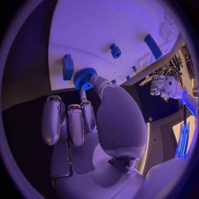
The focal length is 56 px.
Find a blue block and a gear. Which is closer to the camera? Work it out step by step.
Blue block: at (68, 66), depth ≈ 5.9 cm
Gear: at (85, 78), depth ≈ 11.2 cm
Compare the depths: 5.9 < 11.2
Closer to the camera: blue block
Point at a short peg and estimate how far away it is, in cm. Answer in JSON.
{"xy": [115, 50], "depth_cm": 6.0}
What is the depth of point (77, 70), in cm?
10.0
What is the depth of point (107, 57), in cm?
8.8
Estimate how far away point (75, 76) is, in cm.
11.2
